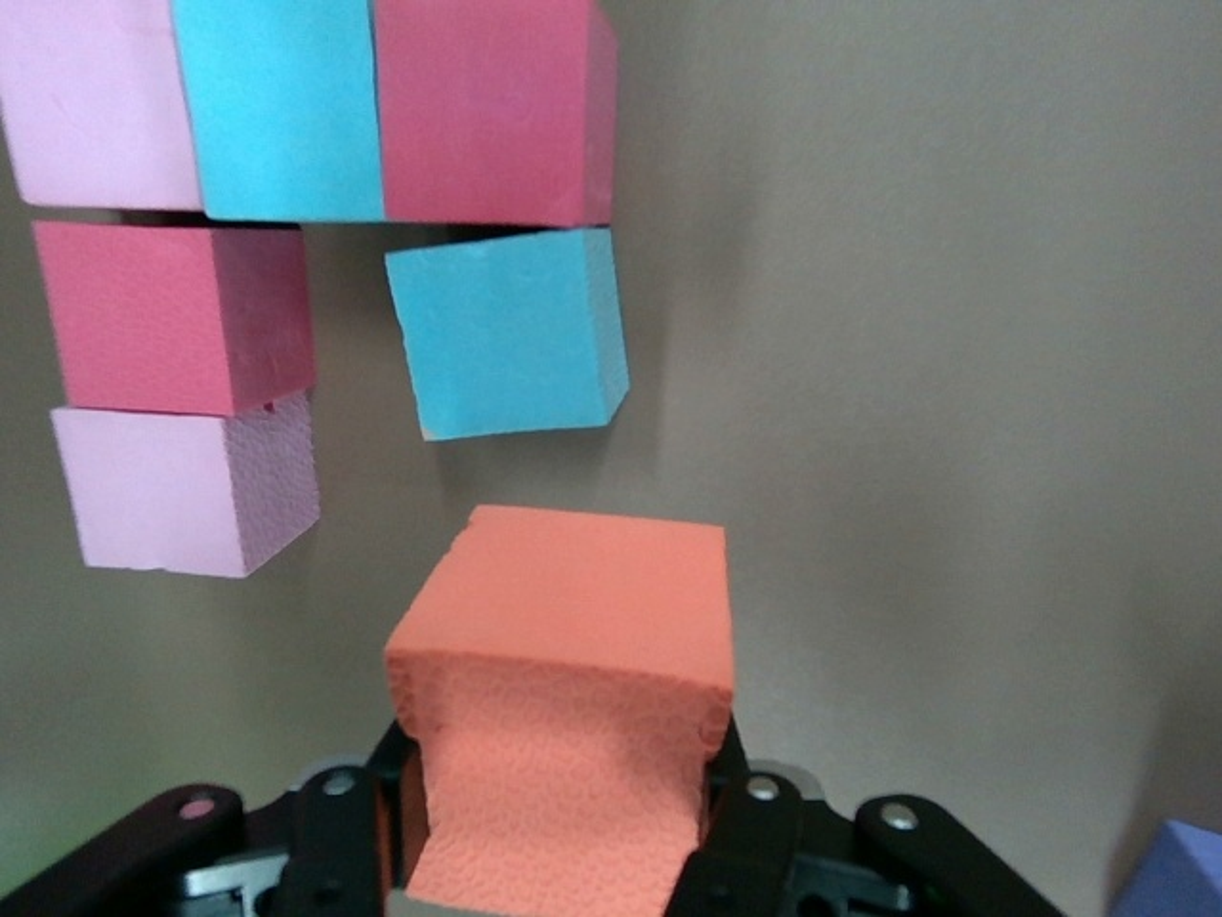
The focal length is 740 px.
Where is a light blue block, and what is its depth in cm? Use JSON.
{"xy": [510, 319], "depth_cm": 22.1}
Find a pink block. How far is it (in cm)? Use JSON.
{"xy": [176, 319], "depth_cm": 23.5}
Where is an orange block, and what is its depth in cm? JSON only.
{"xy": [562, 654], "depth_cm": 12.9}
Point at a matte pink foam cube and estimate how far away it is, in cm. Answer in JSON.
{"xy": [184, 495], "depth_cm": 25.4}
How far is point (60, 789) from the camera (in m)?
0.386
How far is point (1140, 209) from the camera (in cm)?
24.0
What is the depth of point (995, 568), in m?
0.283
